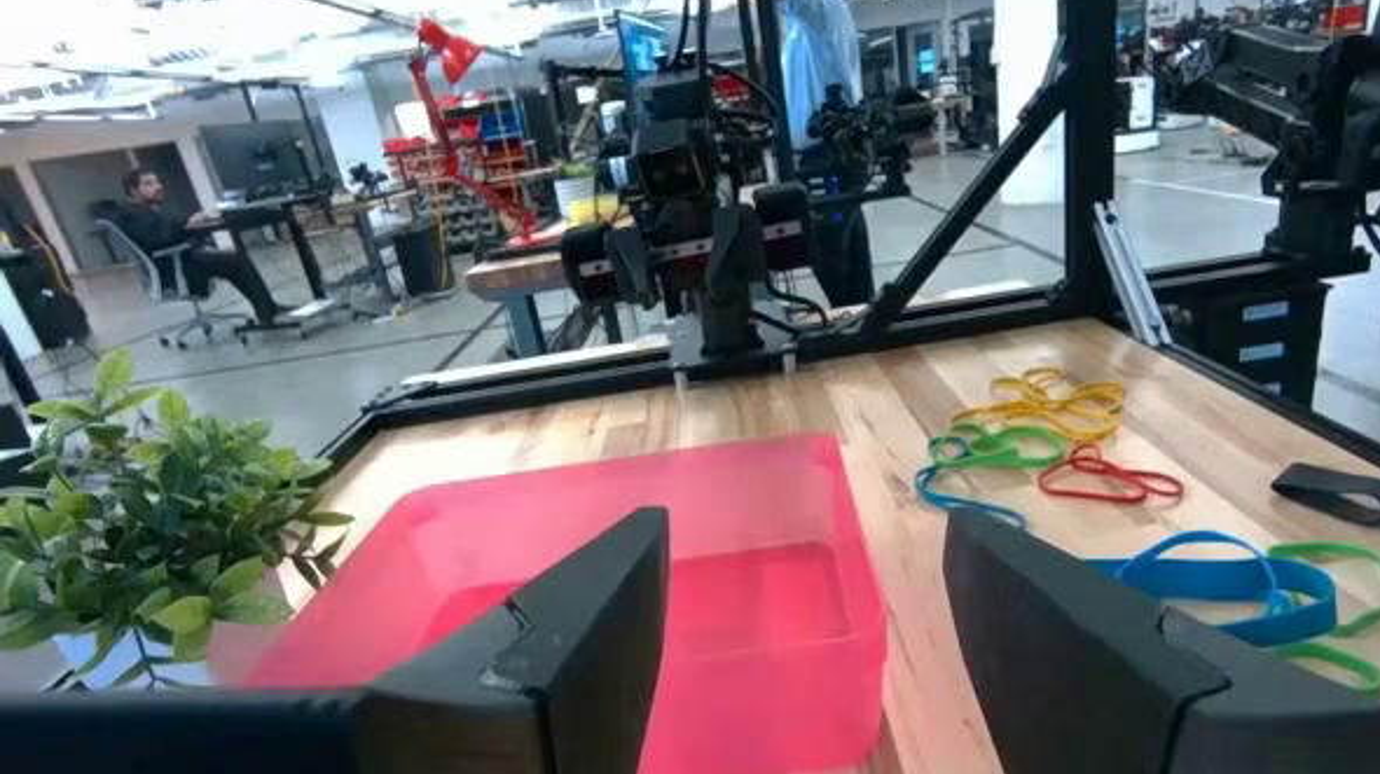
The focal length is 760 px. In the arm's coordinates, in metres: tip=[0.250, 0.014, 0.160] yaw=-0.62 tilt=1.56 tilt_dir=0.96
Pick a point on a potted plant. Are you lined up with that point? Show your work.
Potted plant: at (174, 506)
Spot straight below the gripper: below the picture
Gap right in the picture ≈ -0.287 m
Gap up in the picture ≈ 0.206 m
Picture right, in the arm's axes = (cos(yaw), sin(yaw)) = (cos(-0.62), sin(-0.62)) = (0.814, -0.581)
Picture up, in the arm's axes = (-sin(yaw), cos(yaw)) = (0.581, 0.814)
Move = gap right × picture right + gap up × picture up = -0.287 × (0.814, -0.581) + 0.206 × (0.581, 0.814) = (-0.114, 0.334) m
Goal = tip + move = (0.250, 0.014) + (-0.114, 0.334) = (0.136, 0.348) m
Length of the move = √((-0.114)² + 0.334²) = 0.353 m
Lined up (within 0.02 m)? 0.353 ≥ 0.02, so no
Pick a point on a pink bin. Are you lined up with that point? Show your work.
Pink bin: at (766, 712)
Spot straight below the gripper: below the picture
Gap right in the picture ≈ -0.030 m
Gap up in the picture ≈ 0.130 m
Picture right, in the arm's axes = (cos(yaw), sin(yaw)) = (cos(-0.62), sin(-0.62)) = (0.814, -0.581)
Picture up, in the arm's axes = (-sin(yaw), cos(yaw)) = (0.581, 0.814)
Move = gap right × picture right + gap up × picture up = -0.030 × (0.814, -0.581) + 0.130 × (0.581, 0.814) = (0.051, 0.123) m
Goal = tip + move = (0.250, 0.014) + (0.051, 0.123) = (0.301, 0.137) m
Length of the move = √(0.051² + 0.123²) = 0.133 m
Lined up (within 0.02 m)? 0.133 ≥ 0.02, so no
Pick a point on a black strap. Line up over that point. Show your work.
Black strap: at (1318, 487)
Spot straight below the gripper: below the picture
Gap right in the picture ≈ 0.271 m
Gap up in the picture ≈ 0.273 m
Picture right, in the arm's axes = (cos(yaw), sin(yaw)) = (cos(-0.62), sin(-0.62)) = (0.814, -0.581)
Picture up, in the arm's axes = (-sin(yaw), cos(yaw)) = (0.581, 0.814)
Move = gap right × picture right + gap up × picture up = 0.271 × (0.814, -0.581) + 0.273 × (0.581, 0.814) = (0.379, 0.065) m
Goal = tip + move = (0.250, 0.014) + (0.379, 0.065) = (0.629, 0.079) m
Length of the move = √(0.379² + 0.065²) = 0.385 m
Lined up to begin with (within 0.02 m)? 0.385 ≥ 0.02, so no
